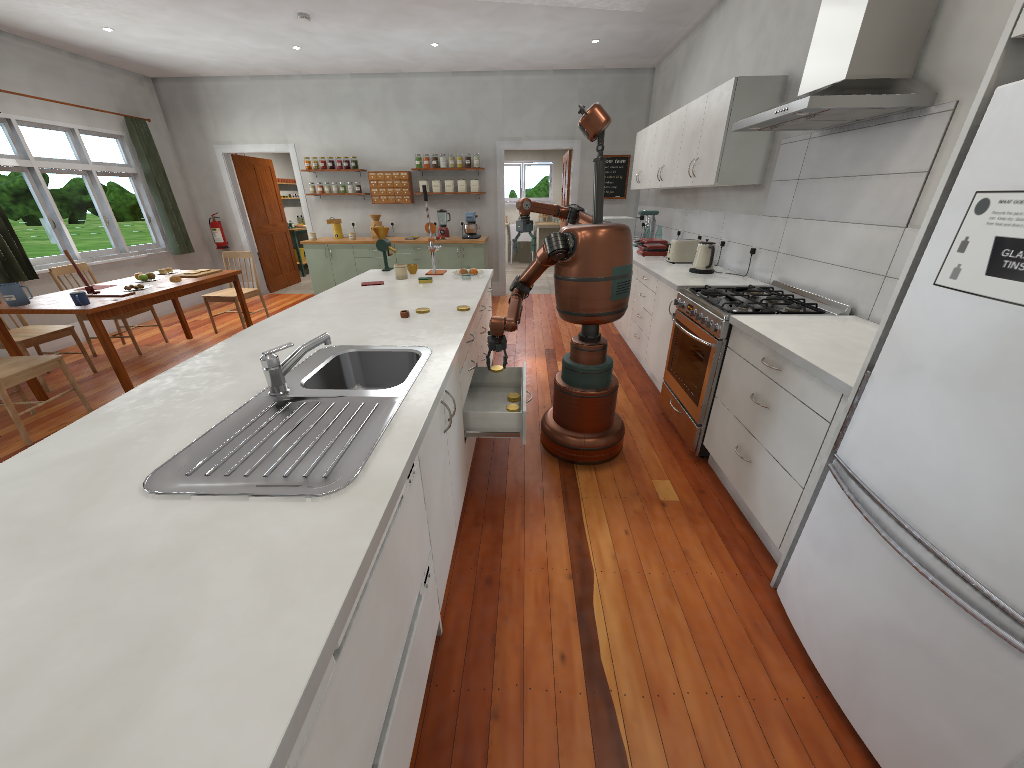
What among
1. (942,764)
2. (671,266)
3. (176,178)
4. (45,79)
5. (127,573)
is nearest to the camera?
(127,573)

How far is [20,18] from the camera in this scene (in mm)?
3445

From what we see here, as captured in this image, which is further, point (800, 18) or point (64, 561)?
point (800, 18)

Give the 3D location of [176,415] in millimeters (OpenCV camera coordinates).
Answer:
(-939, 88, 1082)

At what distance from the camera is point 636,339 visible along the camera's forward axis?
11.905ft

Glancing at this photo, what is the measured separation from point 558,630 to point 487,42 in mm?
5249

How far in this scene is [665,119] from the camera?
3636 mm

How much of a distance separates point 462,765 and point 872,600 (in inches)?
48.63

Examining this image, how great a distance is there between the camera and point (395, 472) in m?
0.850

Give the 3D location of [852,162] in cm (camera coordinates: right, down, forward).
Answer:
(169.9, -110.5, 192.8)

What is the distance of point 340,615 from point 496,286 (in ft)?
19.439

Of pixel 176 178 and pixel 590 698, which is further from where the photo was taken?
pixel 176 178

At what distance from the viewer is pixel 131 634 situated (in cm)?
53.8

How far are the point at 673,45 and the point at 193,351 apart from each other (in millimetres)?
6107

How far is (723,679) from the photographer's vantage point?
127.9cm

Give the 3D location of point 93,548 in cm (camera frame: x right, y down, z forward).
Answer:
(-72.7, 28.6, 67.2)

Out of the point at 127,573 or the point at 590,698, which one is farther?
the point at 590,698

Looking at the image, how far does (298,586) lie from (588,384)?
1.759 metres

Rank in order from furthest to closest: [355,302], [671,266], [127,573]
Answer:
[671,266] → [355,302] → [127,573]

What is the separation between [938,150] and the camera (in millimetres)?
1533

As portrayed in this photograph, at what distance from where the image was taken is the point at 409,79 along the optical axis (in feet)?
16.606

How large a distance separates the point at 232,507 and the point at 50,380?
447.3cm

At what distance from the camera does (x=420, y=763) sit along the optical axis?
109.6 centimetres
